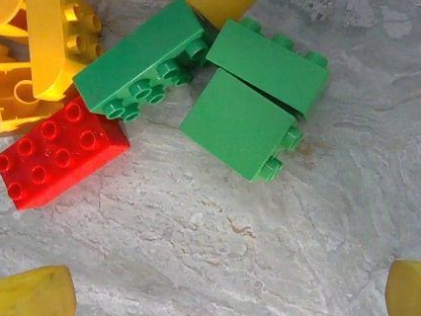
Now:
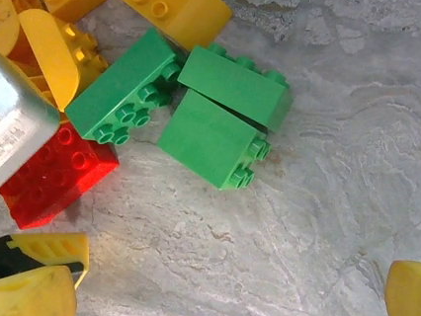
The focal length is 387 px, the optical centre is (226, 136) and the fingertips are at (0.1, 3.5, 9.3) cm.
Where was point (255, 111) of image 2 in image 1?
[292, 96]
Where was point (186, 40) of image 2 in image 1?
[213, 14]
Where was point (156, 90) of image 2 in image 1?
[177, 67]
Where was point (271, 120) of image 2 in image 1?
[309, 107]
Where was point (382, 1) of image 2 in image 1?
out of view
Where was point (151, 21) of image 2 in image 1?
out of view
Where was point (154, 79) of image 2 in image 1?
[177, 55]
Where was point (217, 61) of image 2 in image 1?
[252, 38]
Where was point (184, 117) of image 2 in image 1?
[211, 98]
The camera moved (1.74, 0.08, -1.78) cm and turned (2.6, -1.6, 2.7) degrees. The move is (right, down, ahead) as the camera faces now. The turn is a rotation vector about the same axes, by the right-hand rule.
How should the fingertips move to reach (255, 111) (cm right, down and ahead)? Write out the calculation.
In image 1: (292, 96)
Lens distortion: small
Without the rotation = (292, 96) rotated by (-2.6, 1.6, -2.7) degrees = (301, 110)
Shift in x = 301 - 255 = 46 px
Pixels from centre = 301 - 226 = 75 px
Depth = (focal length × move right - pixels from centre × move ahead) / shift = (387 × 1.74 - 75 × (-1.78)) / 46 = (673.38 - (-133.5)) / 46 = 806.88 / 46 = 17.5 cm
Right of the camera = (x - centre x) × depth / focal length = (255 - 226) × 17.5 / 387 = 1.3 cm
Down from the camera = (y - centre y) × depth / focal length = (111 - 136) × 17.5 / 387 = -1.1 cm
From the fingertips = (right, down, depth) - fingertips = (1.3, -1.1, 17.5) - (0.1, 3.5, 9.3) = (1.2, -4.6, 8.2) cm
Between the fingers? no
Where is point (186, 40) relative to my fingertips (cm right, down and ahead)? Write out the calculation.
In image 1: (213, 14)
Lens distortion: small
Without the rotation = (213, 14) rotated by (-2.6, 1.6, -2.7) degrees = (219, 34)
Shift in x = 219 - 186 = 33 px
Pixels from centre = 219 - 226 = -7 px
Depth = (focal length × move right - pixels from centre × move ahead) / shift = (387 × 1.74 - (-7) × (-1.78)) / 33 = (673.38 - 12.46) / 33 = 660.92 / 33 = 20.0 cm
Right of the camera = (x - centre x) × depth / focal length = (186 - 226) × 20.0 / 387 = -2.1 cm
Down from the camera = (y - centre y) × depth / focal length = (40 - 136) × 20.0 / 387 = -5.0 cm
From the fingertips = (right, down, depth) - fingertips = (-2.1, -5.0, 20.0) - (0.1, 3.5, 9.3) = (-2.2, -8.5, 10.7) cm
Between the fingers? no
